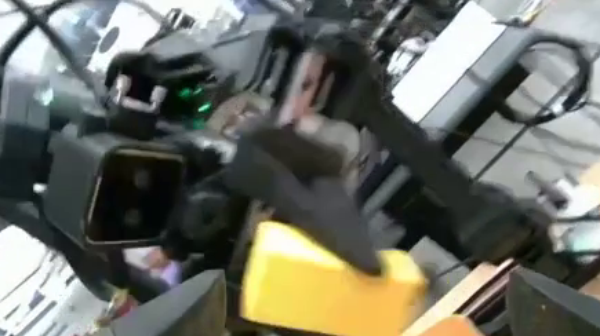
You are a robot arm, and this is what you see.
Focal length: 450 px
fingers to the yellow block at pixel (306, 292) how far
(Unit: metres) Answer in a sentence.

Measured at the fingertips, my distance to the yellow block at pixel (306, 292) is 0.065 meters.

